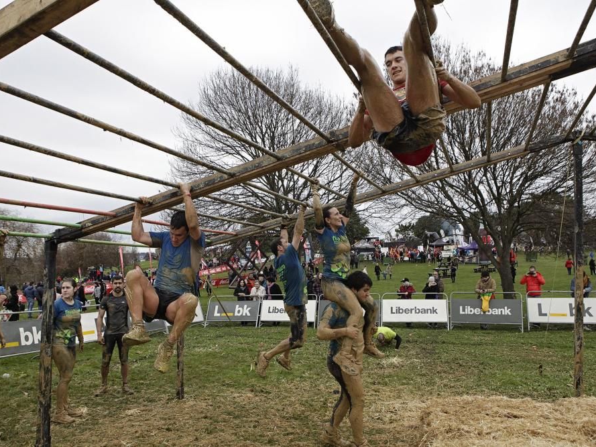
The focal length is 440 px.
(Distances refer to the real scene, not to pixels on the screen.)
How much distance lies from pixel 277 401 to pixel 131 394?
2676mm

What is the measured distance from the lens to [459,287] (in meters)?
22.8

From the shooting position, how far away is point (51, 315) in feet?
18.1

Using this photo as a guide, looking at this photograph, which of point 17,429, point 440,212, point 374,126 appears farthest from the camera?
point 440,212

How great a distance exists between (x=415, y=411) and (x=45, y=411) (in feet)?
15.7

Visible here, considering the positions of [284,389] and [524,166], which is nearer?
[284,389]

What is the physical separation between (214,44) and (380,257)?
128ft

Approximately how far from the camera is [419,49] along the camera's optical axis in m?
2.68

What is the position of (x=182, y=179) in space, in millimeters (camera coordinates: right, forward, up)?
(-5077, 19442, 1950)

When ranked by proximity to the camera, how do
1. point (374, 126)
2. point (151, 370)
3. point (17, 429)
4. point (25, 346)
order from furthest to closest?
1. point (25, 346)
2. point (151, 370)
3. point (17, 429)
4. point (374, 126)

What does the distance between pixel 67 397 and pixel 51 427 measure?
522mm

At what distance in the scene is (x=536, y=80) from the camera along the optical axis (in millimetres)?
3934

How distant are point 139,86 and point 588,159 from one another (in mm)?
14407

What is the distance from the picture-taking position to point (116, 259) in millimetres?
41557

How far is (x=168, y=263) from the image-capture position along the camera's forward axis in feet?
15.2

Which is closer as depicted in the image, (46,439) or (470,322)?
(46,439)

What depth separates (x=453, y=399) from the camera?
5.53 meters

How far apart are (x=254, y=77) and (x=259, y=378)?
653cm

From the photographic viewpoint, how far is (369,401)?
6.74 meters

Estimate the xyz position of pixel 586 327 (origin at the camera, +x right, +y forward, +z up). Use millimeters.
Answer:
(7979, 12109, -2869)

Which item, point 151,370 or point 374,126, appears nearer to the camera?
point 374,126

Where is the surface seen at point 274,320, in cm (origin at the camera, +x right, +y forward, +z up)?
(-78, 1460, -320)

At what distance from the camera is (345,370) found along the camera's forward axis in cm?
480
